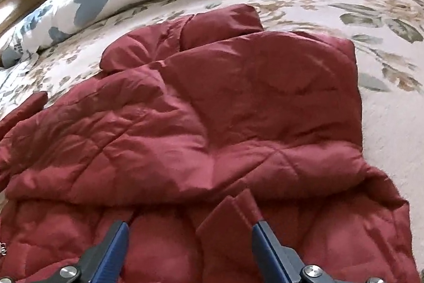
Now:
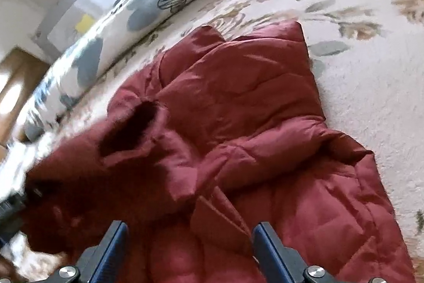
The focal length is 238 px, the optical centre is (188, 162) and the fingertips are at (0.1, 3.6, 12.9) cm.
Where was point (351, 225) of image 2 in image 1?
[385, 273]
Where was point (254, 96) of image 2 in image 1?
[300, 102]
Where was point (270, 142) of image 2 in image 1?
[314, 160]
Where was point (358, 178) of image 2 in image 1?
[395, 226]
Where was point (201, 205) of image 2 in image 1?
[225, 208]
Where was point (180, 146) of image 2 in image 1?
[197, 126]
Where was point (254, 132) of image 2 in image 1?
[292, 140]
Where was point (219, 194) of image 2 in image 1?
[249, 199]
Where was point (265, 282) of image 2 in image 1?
out of view
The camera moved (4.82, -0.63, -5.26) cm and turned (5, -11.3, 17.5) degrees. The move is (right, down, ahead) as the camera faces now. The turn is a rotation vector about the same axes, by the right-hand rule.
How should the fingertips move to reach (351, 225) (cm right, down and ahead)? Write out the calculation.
Match in image 1: (385, 273)
Lens distortion: too large to triangulate
Estimated depth ≈ 11.6 cm
Right of the camera ≈ 9.9 cm
Down from the camera ≈ 3.8 cm
Offset = (right, down, depth) - fingertips = (9.9, 3.8, 11.6) - (0.1, 3.6, 12.9) = (9.8, 0.2, -1.3) cm
Is that point where the fingertips would close? no
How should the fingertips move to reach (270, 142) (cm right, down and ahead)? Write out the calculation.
Match in image 1: (314, 160)
Lens distortion: too large to triangulate
Estimated depth ≈ 18.4 cm
Right of the camera ≈ 6.6 cm
Down from the camera ≈ -1.6 cm
Offset = (right, down, depth) - fingertips = (6.6, -1.6, 18.4) - (0.1, 3.6, 12.9) = (6.5, -5.2, 5.5) cm
Is that point where the fingertips would close? no
